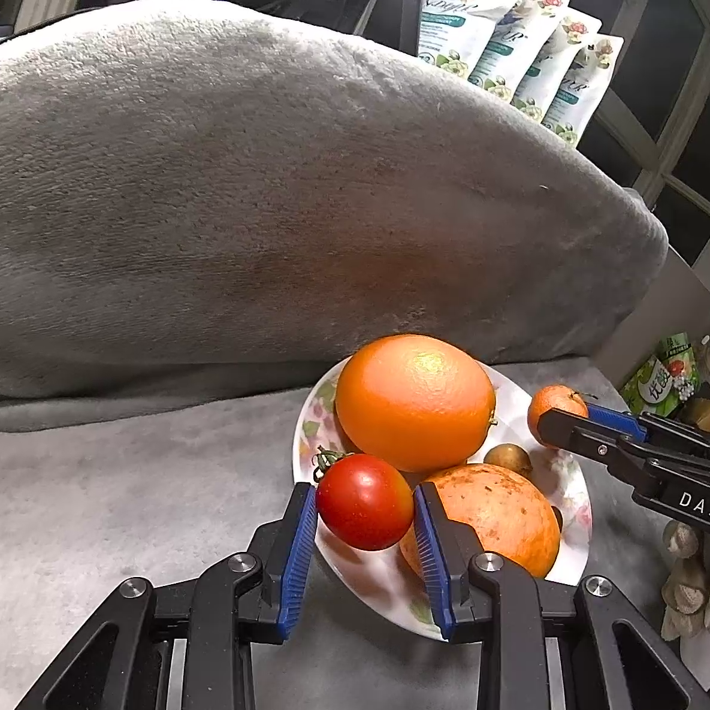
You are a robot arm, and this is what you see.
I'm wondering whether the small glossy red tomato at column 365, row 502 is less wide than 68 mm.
Yes.
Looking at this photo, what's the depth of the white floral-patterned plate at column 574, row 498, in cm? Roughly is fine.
20
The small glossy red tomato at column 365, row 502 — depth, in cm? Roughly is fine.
11
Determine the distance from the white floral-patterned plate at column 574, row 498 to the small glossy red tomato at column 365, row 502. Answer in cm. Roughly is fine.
16
